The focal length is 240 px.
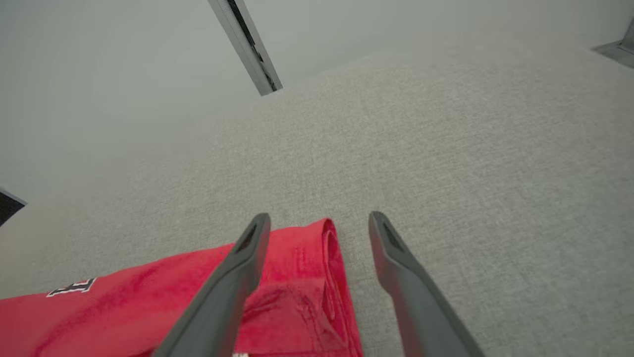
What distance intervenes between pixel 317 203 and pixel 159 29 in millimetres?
616

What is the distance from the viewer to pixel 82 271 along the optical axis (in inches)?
9.30

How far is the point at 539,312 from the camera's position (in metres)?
0.114

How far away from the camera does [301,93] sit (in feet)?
1.105

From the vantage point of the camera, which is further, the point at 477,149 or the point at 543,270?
the point at 477,149

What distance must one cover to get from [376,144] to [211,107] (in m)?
0.604

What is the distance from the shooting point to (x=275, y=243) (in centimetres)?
15.6

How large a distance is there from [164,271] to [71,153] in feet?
2.788

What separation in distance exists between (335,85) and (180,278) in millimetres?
281

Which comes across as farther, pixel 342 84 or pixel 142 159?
pixel 142 159

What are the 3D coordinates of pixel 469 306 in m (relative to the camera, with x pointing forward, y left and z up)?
(0.124, -0.078, -0.056)

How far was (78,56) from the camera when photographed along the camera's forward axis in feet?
1.770

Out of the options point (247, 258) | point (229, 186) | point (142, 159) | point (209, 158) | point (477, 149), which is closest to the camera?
point (247, 258)

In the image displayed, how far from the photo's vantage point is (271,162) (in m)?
0.244

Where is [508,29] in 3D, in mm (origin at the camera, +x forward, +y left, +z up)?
(293, -238, 211)

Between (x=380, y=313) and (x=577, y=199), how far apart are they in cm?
13.4

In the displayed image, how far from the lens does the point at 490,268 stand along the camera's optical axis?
0.131 meters

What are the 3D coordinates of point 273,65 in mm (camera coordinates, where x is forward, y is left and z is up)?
(620, 112, 340)

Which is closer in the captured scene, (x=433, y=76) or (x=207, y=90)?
(x=433, y=76)

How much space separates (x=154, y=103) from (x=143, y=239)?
57.0cm

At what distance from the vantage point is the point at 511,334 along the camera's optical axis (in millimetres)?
113

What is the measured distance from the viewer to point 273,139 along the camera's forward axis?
0.890ft

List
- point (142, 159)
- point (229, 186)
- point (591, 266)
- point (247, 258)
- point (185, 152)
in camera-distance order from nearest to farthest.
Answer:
1. point (247, 258)
2. point (591, 266)
3. point (229, 186)
4. point (185, 152)
5. point (142, 159)
